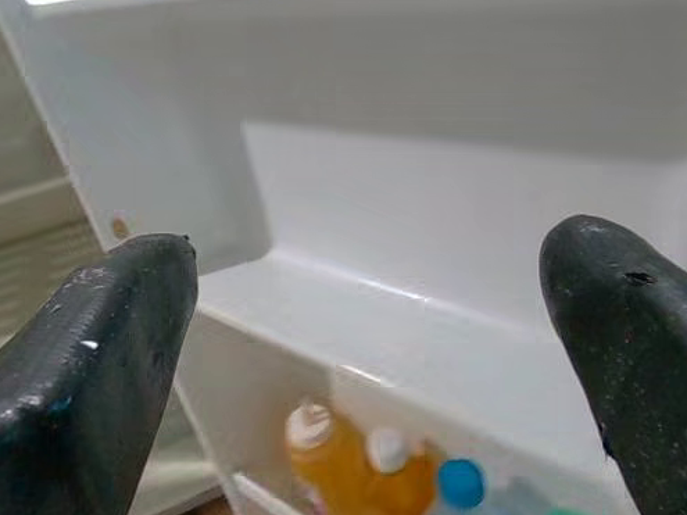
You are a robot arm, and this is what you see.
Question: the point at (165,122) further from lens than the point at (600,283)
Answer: yes

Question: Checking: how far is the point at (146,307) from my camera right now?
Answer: ~77 mm

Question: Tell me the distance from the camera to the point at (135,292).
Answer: ~74 mm

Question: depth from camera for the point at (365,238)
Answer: ~359 mm

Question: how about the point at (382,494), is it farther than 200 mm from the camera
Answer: yes

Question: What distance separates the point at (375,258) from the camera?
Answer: ~364 mm

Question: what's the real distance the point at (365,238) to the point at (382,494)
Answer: ~229 mm

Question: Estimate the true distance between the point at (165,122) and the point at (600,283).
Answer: ~350 mm

